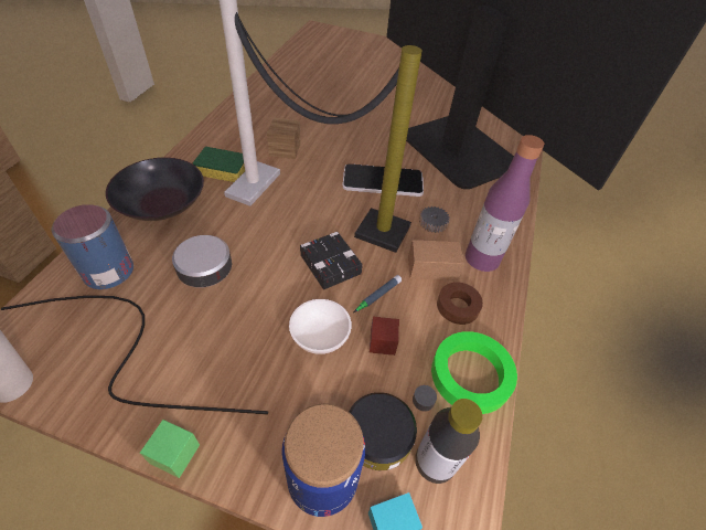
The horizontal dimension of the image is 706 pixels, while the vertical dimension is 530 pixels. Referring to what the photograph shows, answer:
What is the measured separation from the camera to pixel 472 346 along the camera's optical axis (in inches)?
24.75

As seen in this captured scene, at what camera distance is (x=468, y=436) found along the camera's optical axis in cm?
43.2

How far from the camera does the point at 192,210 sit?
0.79 meters

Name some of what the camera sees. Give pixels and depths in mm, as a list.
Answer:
- box (435,260): 690 mm
- bowl (320,326): 646 mm
- can (202,261): 671 mm

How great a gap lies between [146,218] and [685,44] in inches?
30.64

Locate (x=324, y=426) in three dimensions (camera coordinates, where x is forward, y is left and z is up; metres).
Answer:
(0.431, 0.027, -0.156)

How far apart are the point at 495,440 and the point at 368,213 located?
0.41m

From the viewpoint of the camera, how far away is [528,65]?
73.0 centimetres

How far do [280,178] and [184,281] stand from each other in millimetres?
292

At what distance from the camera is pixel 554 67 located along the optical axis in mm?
693

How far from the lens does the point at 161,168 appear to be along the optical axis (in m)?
0.82

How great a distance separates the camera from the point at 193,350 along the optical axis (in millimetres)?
613

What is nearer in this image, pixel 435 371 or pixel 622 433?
pixel 435 371

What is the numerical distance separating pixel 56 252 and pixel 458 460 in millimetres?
1792

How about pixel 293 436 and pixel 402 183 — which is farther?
pixel 402 183

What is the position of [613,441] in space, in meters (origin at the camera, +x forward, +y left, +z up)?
(1.372, -0.804, -0.542)

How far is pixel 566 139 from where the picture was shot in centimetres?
72.0

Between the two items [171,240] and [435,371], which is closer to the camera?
[435,371]
